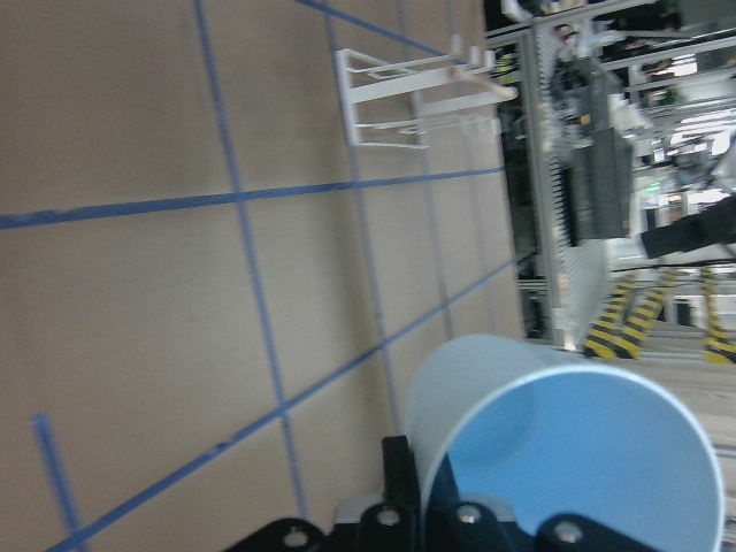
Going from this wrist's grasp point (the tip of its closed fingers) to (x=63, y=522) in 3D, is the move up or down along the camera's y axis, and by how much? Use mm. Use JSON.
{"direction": "down", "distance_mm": 126}

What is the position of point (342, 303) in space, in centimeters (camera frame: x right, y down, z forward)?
(-3.9, 3.3, 72.0)

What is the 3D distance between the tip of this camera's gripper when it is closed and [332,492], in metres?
0.57

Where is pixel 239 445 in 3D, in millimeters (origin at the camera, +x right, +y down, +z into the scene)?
(-136, 173, 551)

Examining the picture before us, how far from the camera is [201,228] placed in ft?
1.70

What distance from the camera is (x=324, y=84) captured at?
2.313 ft

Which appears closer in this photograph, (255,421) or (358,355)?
(255,421)

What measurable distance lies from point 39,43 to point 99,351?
237 mm

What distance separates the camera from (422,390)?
7.01 inches

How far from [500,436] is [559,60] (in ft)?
7.16

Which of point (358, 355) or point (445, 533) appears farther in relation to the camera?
point (358, 355)

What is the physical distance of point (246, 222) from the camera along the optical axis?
572 millimetres

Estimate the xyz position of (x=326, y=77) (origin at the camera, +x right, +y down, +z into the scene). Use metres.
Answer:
(-0.060, -0.266, 0.706)

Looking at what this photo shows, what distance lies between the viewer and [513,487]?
0.20 meters

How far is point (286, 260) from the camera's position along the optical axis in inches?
24.61

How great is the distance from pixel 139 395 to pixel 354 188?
0.41 m

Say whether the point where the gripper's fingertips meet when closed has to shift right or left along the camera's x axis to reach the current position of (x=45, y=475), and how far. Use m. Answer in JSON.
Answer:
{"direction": "left", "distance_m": 0.250}

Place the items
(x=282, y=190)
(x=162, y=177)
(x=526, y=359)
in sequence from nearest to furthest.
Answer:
(x=526, y=359) → (x=162, y=177) → (x=282, y=190)

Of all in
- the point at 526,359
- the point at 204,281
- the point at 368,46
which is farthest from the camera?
the point at 368,46

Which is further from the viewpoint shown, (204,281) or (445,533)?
(204,281)

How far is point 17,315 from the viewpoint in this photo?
0.38 meters

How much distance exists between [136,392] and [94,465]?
0.206 feet

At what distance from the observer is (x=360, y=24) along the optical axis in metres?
0.79

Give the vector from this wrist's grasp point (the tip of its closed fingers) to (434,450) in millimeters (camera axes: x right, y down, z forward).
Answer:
(3, -15, -28)

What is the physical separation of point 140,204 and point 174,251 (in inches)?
2.04

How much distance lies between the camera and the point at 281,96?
627mm

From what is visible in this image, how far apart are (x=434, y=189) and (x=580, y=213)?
3.912ft
